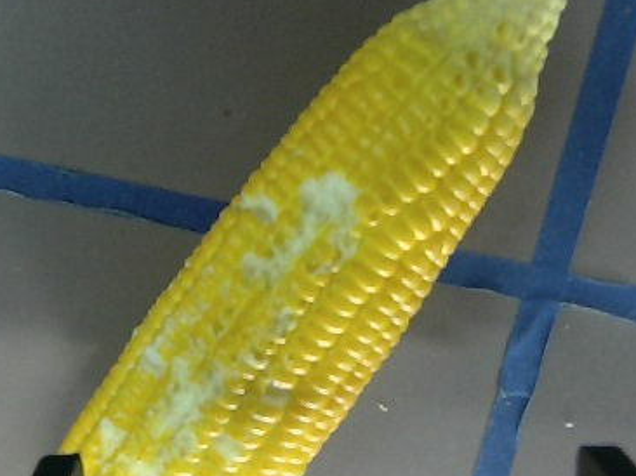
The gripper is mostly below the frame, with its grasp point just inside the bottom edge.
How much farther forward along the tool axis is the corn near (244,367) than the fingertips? 1.2 cm
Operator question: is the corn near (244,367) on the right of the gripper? Nope
